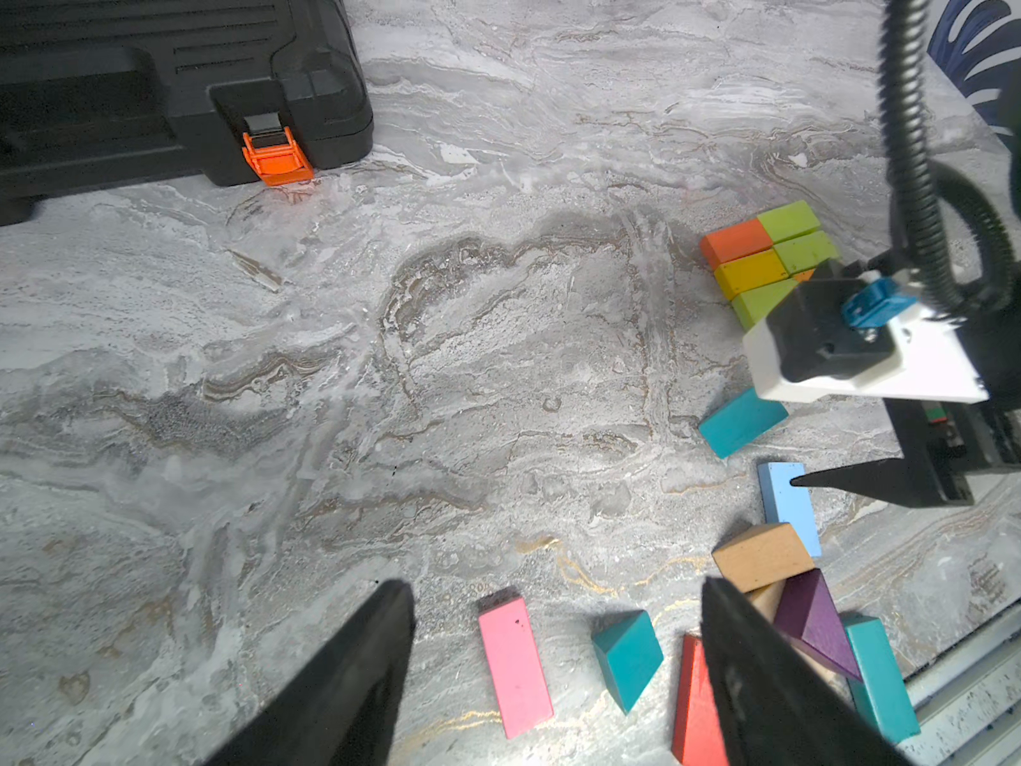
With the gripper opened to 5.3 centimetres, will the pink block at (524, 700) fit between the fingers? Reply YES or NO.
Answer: YES.
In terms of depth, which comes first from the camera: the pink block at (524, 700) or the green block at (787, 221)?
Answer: The pink block.
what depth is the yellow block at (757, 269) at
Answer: 37.5 centimetres.
